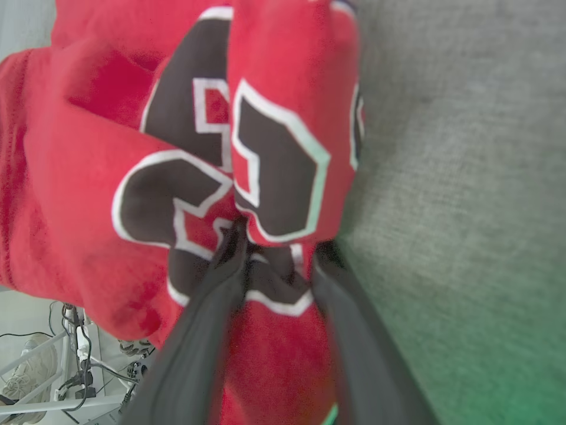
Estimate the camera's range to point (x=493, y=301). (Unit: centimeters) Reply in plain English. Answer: The depth of point (x=493, y=301) is 6.2cm.
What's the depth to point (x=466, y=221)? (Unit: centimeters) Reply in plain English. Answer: The estimated depth of point (x=466, y=221) from the camera is 6.3cm.
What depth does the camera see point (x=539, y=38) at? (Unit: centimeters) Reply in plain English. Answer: The z-distance from the camera to point (x=539, y=38) is 5.0cm.
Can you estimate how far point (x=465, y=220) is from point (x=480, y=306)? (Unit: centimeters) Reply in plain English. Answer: Measured in 3D, the distance from point (x=480, y=306) to point (x=465, y=220) is 2.0cm.
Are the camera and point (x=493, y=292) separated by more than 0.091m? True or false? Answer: False.
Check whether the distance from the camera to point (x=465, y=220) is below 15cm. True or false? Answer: True.
